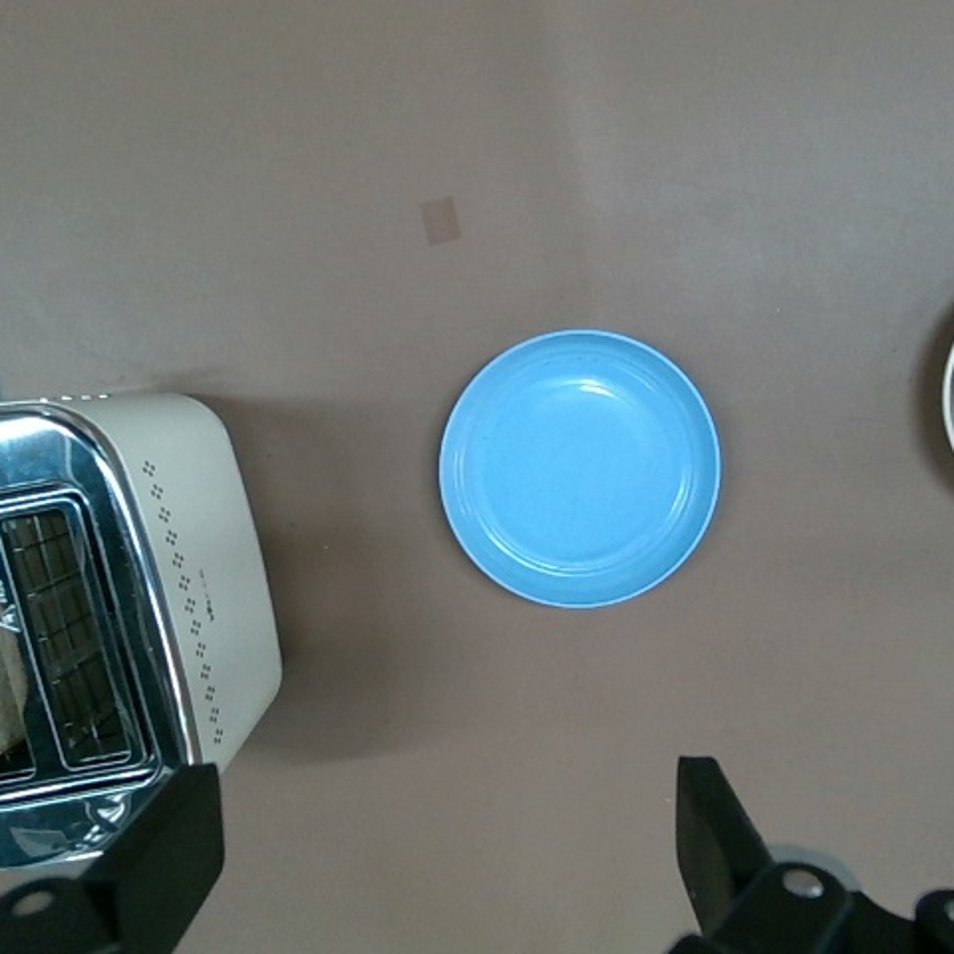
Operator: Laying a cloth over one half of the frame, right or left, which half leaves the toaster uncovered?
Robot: right
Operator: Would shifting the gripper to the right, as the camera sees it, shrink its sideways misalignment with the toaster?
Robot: no
